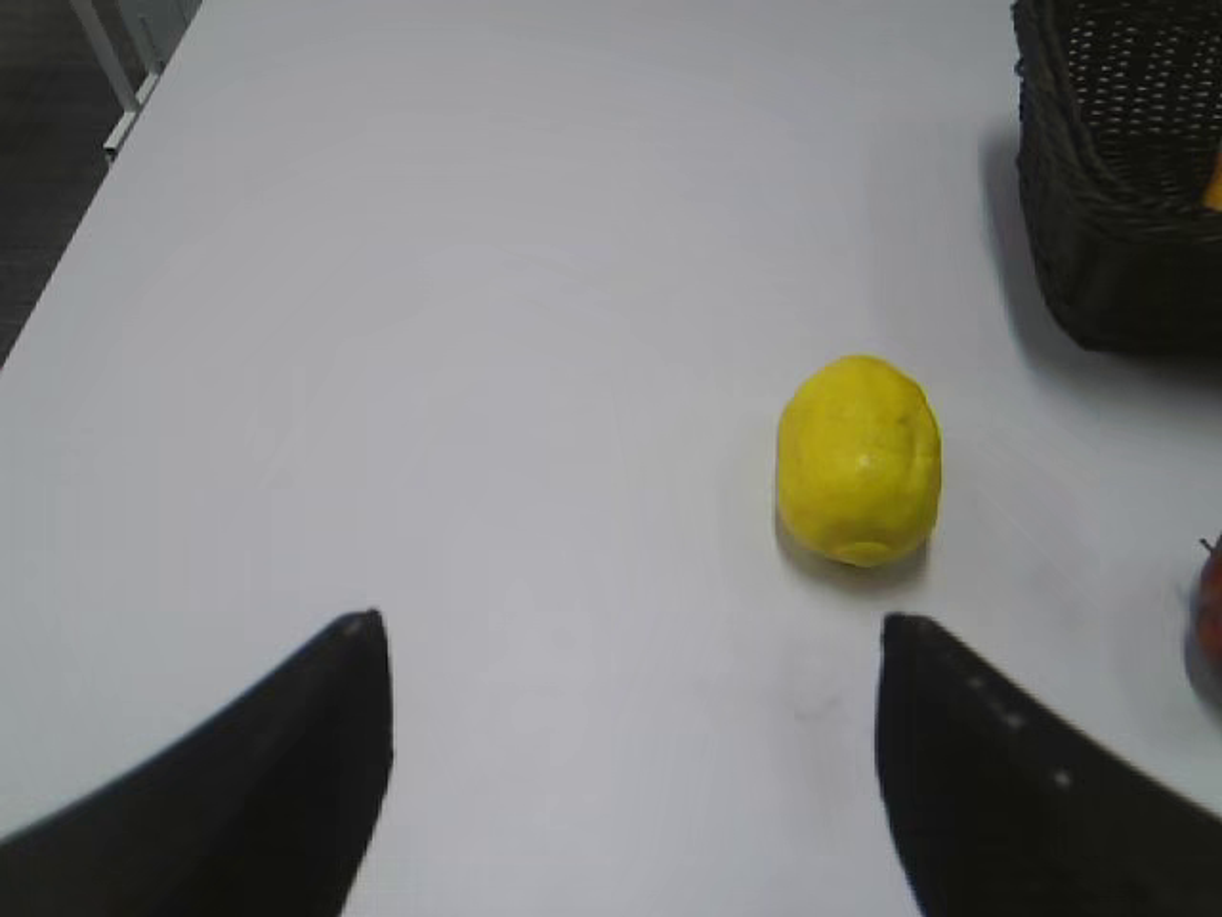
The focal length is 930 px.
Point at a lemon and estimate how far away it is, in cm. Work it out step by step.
Pixel: (860, 463)
Endpoints: (859, 356), (859, 566)
Size in the image = 566 - 356 = 210 px
Actual size ~ 8.2 cm
Distance = focal length * actual size / size in the image = 930 * 8.2 / 210 = 36.3 cm
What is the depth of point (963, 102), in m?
0.549
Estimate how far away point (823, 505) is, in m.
0.344
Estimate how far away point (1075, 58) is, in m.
0.477
